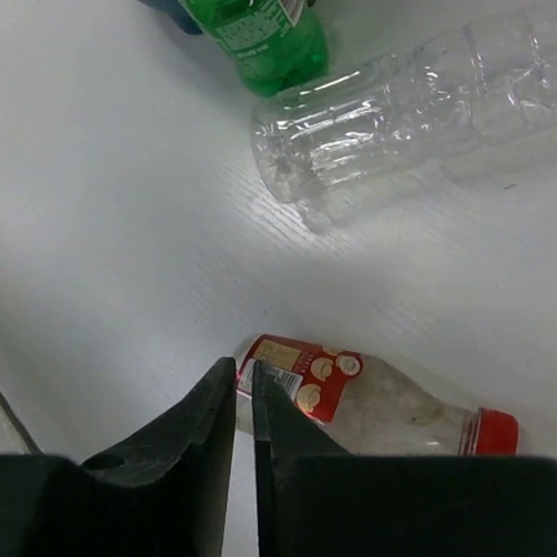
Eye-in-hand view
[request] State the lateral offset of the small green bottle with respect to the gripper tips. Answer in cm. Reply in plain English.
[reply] The left/right gap between the gripper fingers and the small green bottle measures 1.0 cm right.
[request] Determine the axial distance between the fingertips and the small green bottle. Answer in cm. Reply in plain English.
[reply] The forward distance from the fingertips along the tool axis to the small green bottle is 21.2 cm.
